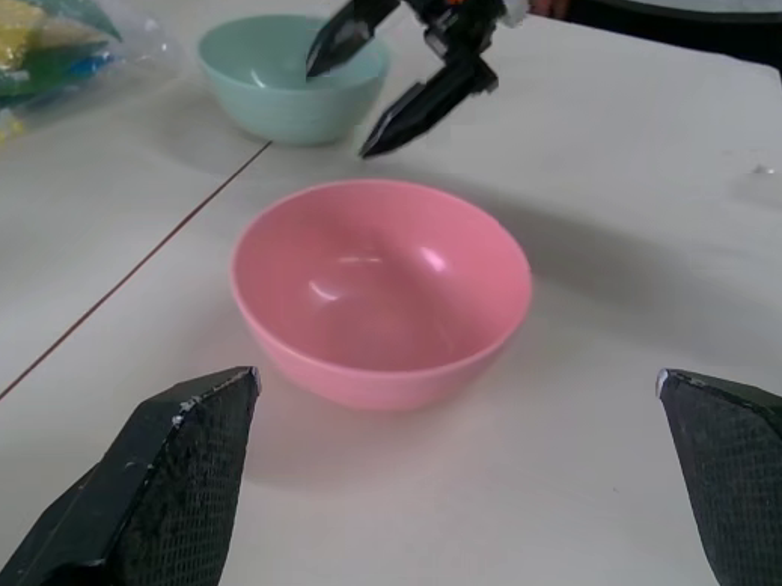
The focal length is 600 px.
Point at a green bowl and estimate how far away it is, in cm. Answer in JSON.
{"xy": [232, 62], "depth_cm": 38.8}
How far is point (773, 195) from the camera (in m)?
0.42
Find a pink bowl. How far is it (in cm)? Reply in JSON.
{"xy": [383, 293], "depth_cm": 29.6}
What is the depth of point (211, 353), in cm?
26.5
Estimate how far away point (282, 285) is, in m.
0.27
